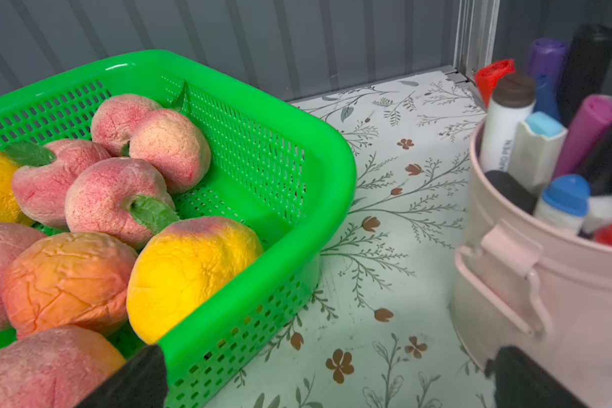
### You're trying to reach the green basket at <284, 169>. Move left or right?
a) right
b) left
b

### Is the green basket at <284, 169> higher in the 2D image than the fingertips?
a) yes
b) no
a

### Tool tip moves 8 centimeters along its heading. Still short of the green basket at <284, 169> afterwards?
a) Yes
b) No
a

